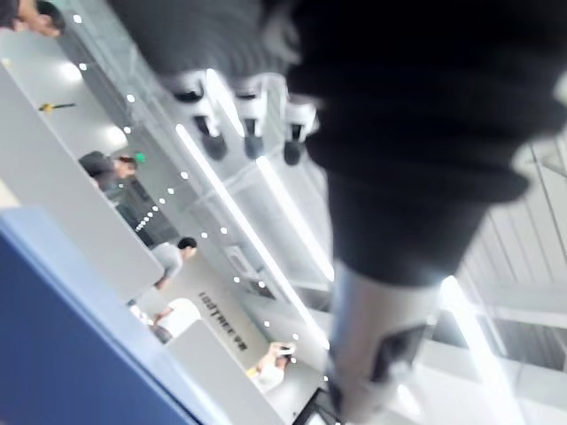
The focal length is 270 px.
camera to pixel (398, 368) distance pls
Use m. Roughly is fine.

0.06 m

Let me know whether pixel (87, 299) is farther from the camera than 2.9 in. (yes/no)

Yes

